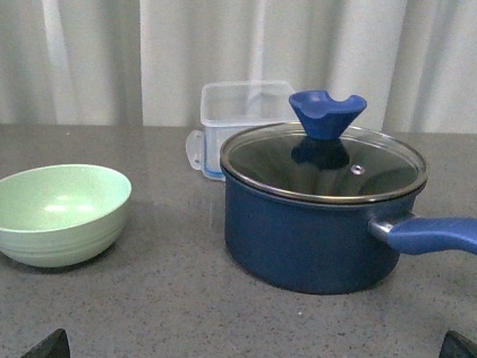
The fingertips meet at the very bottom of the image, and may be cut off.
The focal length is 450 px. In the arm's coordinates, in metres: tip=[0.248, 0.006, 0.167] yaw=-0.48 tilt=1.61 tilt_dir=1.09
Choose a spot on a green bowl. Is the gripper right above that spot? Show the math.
Green bowl: at (51, 215)
Spot straight below the gripper: below the picture
Offset right in the picture: about -0.173 m
Offset up in the picture: about 0.334 m
Picture right, in the arm's axes = (cos(yaw), sin(yaw)) = (cos(-0.48), sin(-0.48)) = (0.887, -0.462)
Picture up, in the arm's axes = (-sin(yaw), cos(yaw)) = (0.462, 0.887)
Move = offset right * picture right + offset up * picture up = -0.173 * (0.887, -0.462) + 0.334 * (0.462, 0.887) = (0.001, 0.376) m
New position = tip + move = (0.248, 0.006) + (0.001, 0.376) = (0.249, 0.382) m
Distance to move = sqrt(0.001^2 + 0.376^2) = 0.376 m
Lined up (within 0.02 m)? 0.376 >= 0.02, so no
